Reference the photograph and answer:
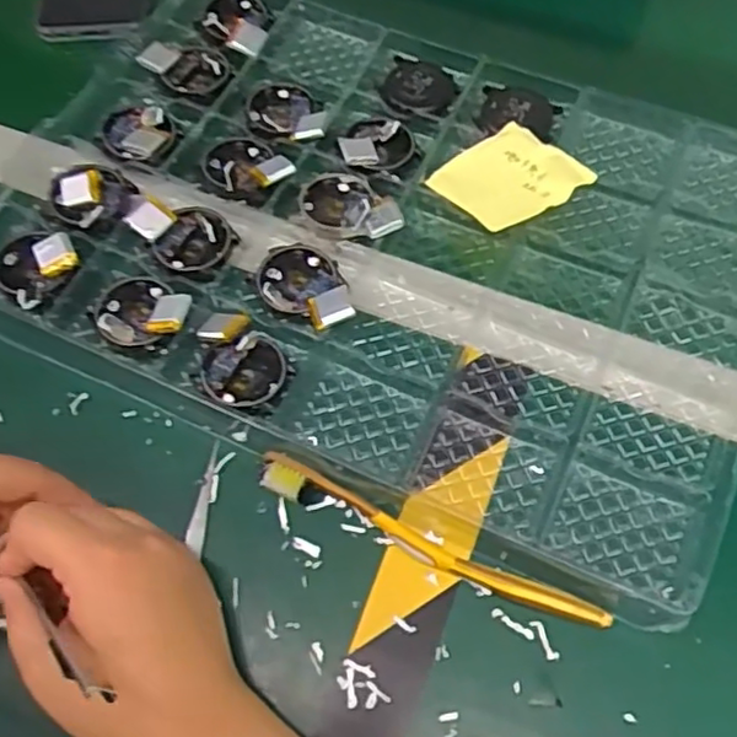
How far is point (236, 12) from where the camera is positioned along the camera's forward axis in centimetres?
53.8

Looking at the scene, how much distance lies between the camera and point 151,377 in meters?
0.412

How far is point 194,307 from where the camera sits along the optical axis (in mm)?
423

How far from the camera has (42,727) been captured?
344mm

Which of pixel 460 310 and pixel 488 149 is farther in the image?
pixel 488 149

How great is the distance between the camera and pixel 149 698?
29.1cm

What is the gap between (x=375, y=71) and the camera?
516mm

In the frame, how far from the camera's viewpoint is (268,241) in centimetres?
45.3

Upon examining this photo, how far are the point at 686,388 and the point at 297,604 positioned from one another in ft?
0.757

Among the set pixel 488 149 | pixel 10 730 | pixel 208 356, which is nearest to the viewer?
pixel 10 730

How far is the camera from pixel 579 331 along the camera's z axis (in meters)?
0.427

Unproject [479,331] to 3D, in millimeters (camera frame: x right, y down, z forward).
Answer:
(62, -21, 429)

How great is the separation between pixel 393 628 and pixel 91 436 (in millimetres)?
186

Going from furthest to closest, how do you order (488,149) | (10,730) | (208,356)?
(488,149), (208,356), (10,730)

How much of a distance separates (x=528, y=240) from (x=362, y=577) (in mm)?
218

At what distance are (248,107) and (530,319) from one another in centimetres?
23.0

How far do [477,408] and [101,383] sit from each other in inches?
7.91

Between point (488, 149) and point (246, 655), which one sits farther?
point (488, 149)

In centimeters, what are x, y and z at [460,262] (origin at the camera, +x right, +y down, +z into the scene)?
(5.5, -6.3, 46.1)

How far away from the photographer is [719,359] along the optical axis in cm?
41.8

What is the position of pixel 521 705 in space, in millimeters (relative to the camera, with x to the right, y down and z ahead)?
(69, 153, 351)

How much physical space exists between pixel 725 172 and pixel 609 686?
12.29 inches
